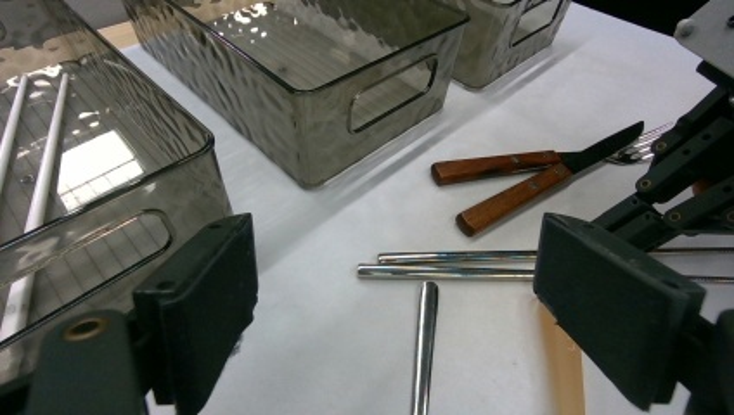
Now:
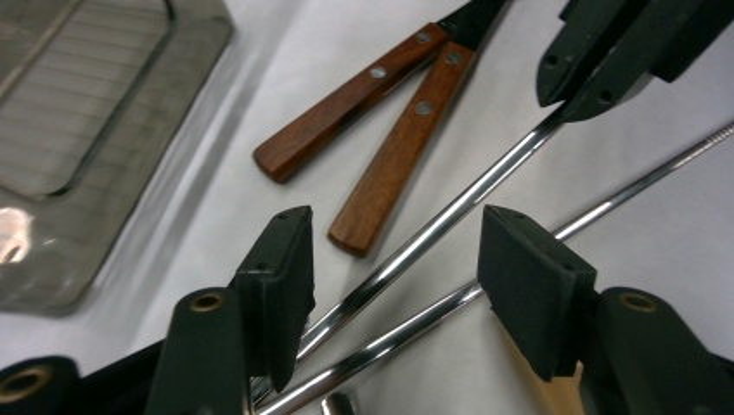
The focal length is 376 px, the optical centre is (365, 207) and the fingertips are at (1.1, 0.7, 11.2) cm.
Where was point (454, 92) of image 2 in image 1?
[552, 187]
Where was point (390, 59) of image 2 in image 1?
[523, 157]
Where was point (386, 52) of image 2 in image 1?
[522, 153]
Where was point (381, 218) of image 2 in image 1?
[490, 220]
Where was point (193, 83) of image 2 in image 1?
[411, 121]
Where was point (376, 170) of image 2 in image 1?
[496, 200]
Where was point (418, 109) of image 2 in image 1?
[529, 184]
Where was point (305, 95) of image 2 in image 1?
[468, 152]
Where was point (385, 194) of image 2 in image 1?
[496, 212]
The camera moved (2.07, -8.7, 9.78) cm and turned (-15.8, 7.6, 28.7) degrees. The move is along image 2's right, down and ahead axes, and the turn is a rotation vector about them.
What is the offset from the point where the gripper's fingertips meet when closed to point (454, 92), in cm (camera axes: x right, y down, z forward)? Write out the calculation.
Match in image 1: (552, 187)
Lens distortion: small
Corrected for the turn = (552, 187) rotated by (15.8, -7.6, -28.7) degrees = (449, 6)
Shift in y = 6 − 92 = -86 px
Pixels from centre = 6 − 207 = -201 px
Depth = (focal length × move down − pixels from centre × move ahead) ÷ shift = (376 × (-8.7) − (-201) × 9.78) ÷ (-86) = (-3271.2 − (-1965.78)) ÷ (-86) = -1305.42 ÷ (-86) = 15.2 cm
Right of the camera = (x − centre x) × depth ÷ focal length = (454 − 365) × 15.2 ÷ 376 = 3.6 cm
Down from the camera = (y − centre y) × depth ÷ focal length = (92 − 207) × 15.2 ÷ 376 = -4.6 cm
Offset = (right, down, depth) − fingertips = (3.6, -4.6, 15.2) − (1.1, 0.7, 11.2) = (2.5, -5.3, 4.0) cm
Would the fingertips close on that exact spot? no
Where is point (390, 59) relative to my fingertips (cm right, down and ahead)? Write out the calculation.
Match in image 1: (523, 157)
Lens distortion: small
Corrected for the turn = (523, 157) rotated by (15.8, -7.6, -28.7) degrees = (410, -11)
Shift in y = -11 − 59 = -70 px
Pixels from centre = -11 − 207 = -218 px
Depth = (focal length × move down − pixels from centre × move ahead) ÷ shift = (376 × (-8.7) − (-218) × 9.78) ÷ (-70) = (-3271.2 − (-2132.04)) ÷ (-70) = -1139.16 ÷ (-70) = 16.3 cm
Right of the camera = (x − centre x) × depth ÷ focal length = (390 − 365) × 16.3 ÷ 376 = 1.1 cm
Down from the camera = (y − centre y) × depth ÷ focal length = (59 − 207) × 16.3 ÷ 376 = -6.4 cm
Offset = (right, down, depth) − fingertips = (1.1, -6.4, 16.3) − (1.1, 0.7, 11.2) = (0.0, -7.1, 5.1) cm
Would the fingertips close on that exact spot? no
